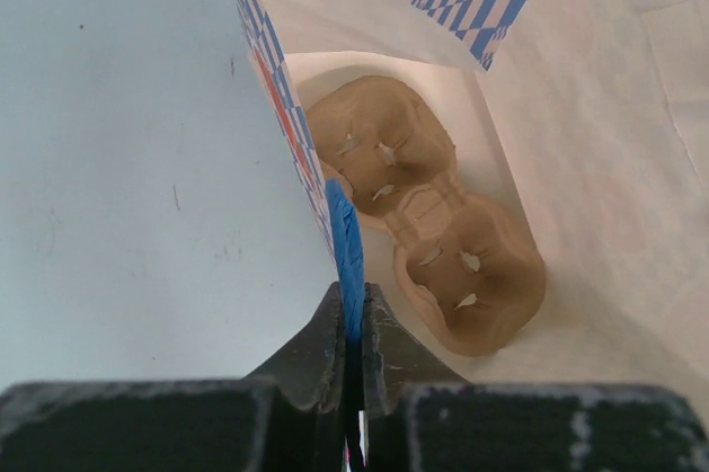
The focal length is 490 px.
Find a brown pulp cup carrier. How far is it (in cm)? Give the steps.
Position in the image: (467, 260)
Endpoints: (348, 84), (515, 332)
Size in the image = sqrt((515 - 348)^2 + (332 - 84)^2) = 299 px
True size ≈ 20.4 cm
Distance = focal length * true size / size in the image = 490 * 20.4 / 299 = 33.4 cm
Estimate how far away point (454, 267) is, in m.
0.34
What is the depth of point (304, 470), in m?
0.05
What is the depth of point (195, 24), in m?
0.48
